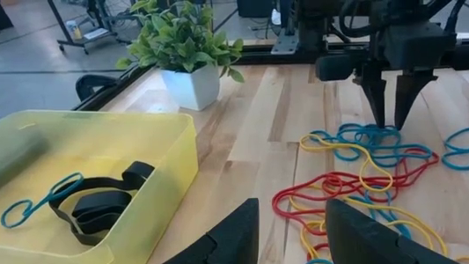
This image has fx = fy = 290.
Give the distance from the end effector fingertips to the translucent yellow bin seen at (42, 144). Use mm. 420mm.
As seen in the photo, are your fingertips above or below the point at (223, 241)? Above.
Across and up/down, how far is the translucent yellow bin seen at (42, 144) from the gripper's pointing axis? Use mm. Left: 317mm / down: 55mm.
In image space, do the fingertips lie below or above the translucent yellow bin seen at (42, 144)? Below.
